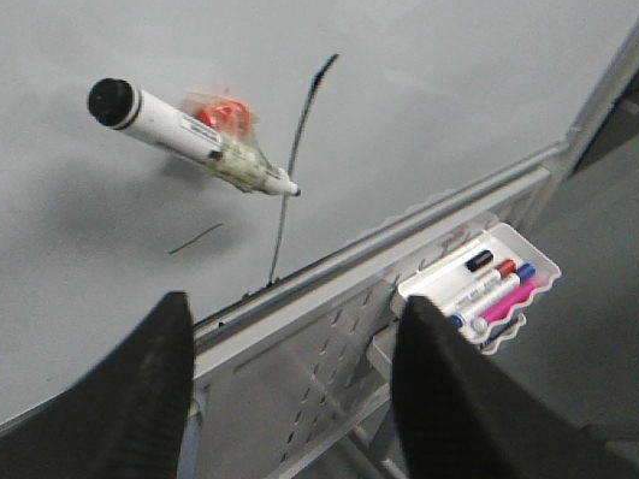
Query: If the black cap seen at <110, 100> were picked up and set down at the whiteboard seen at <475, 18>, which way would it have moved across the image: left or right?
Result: right
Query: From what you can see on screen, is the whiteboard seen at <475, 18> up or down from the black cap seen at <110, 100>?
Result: up
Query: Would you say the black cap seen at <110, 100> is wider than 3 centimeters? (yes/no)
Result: no
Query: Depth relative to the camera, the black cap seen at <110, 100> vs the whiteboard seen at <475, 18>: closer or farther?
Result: closer
